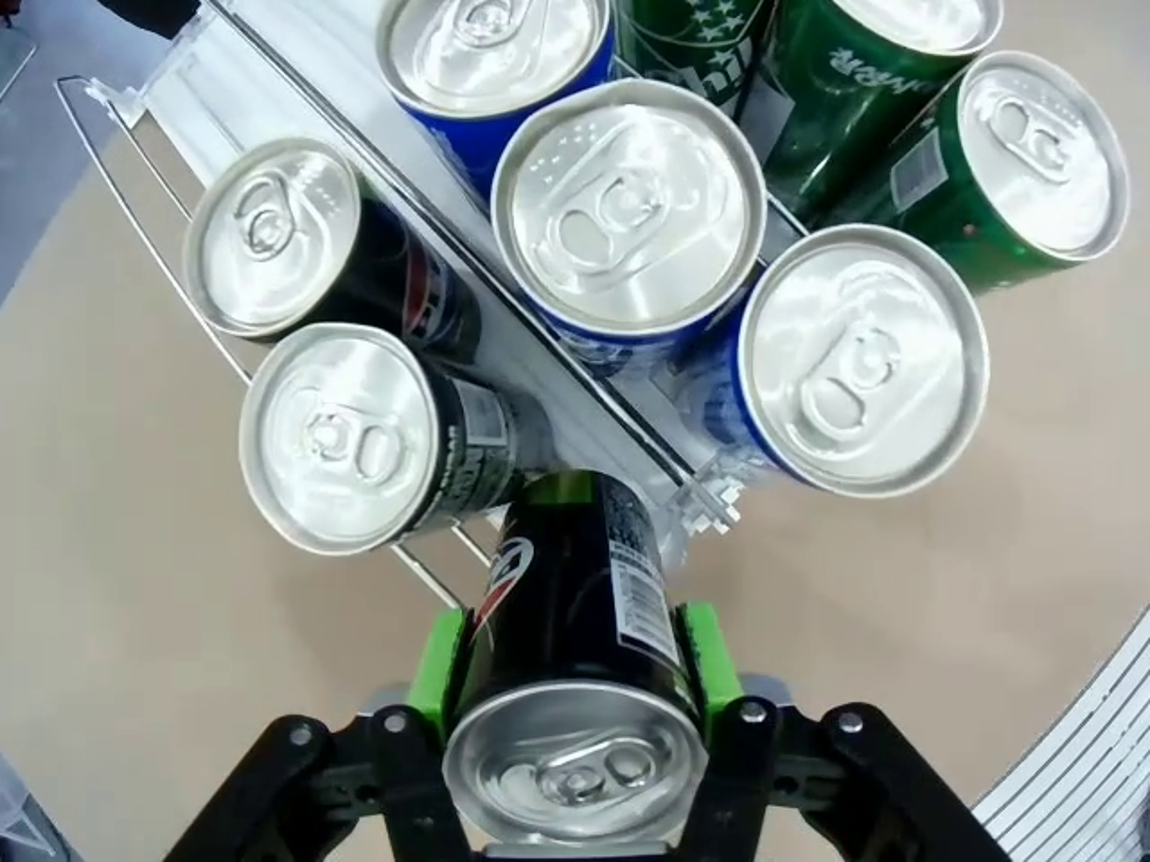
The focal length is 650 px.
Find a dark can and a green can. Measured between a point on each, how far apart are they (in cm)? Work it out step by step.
Dark can: at (572, 746), depth ≈ 10.6 cm
Green can: at (1008, 178), depth ≈ 11.0 cm
Difference in the image plane ≈ 14.5 cm
Depth difference = 11.0 − 10.6 = 0.4 cm
Straight-line distance = √(difference in the image plane² + depth difference²) = √(14.5² + 0.4²) = 14.5 cm
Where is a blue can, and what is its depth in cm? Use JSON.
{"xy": [629, 198], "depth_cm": 11.5}
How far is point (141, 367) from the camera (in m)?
0.28
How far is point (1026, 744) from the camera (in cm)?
25.0
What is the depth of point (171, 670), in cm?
28.1
